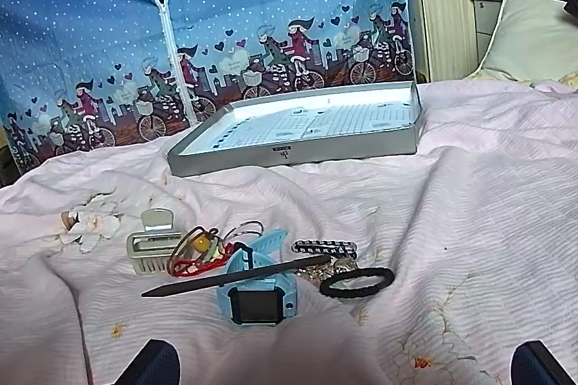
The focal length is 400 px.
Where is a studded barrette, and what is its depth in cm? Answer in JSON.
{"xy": [325, 248], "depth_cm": 33.8}
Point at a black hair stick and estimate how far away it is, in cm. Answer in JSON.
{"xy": [204, 283], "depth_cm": 27.8}
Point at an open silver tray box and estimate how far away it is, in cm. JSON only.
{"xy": [320, 146], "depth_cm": 47.2}
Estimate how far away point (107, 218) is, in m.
0.424
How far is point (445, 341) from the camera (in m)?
0.217
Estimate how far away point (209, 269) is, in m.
0.340
